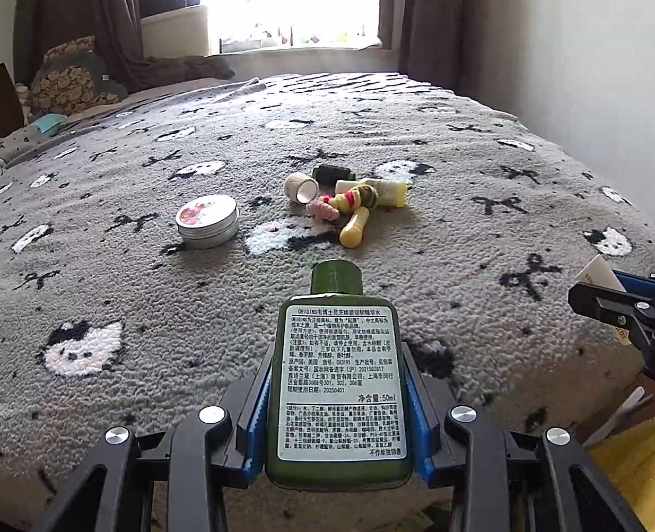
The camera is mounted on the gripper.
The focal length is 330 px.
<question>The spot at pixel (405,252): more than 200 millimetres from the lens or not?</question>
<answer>yes</answer>
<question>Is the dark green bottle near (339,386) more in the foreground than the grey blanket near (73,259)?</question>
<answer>yes</answer>
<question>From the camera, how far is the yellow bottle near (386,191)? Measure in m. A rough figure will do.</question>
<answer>0.36 metres</answer>
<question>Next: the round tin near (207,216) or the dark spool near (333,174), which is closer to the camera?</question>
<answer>the round tin</answer>
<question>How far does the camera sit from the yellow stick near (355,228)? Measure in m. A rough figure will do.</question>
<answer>0.32 metres</answer>
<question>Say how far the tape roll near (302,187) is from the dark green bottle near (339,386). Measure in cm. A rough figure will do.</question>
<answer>30 centimetres</answer>
